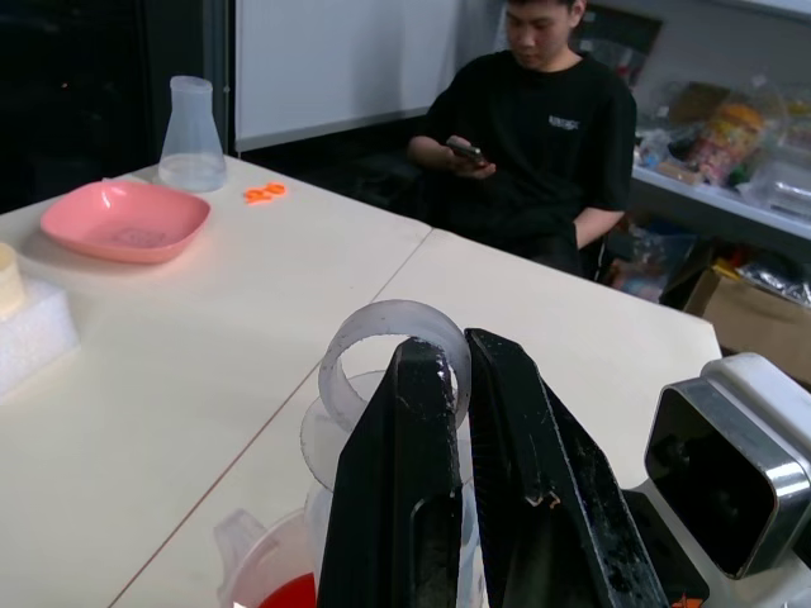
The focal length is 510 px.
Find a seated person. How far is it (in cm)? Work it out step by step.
Location: (540, 128)
Opposite edges: (443, 90), (632, 156)
Apparent size = sqrt((632 - 443)^2 + (156 - 90)^2) = 200 px
Actual size ≈ 48.1 cm
Distance = focal length * actual size / apparent size = 510 * 48.1 / 200 = 122.7 cm
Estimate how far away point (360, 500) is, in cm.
6.5
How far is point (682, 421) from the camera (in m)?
0.141
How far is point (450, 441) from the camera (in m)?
0.067
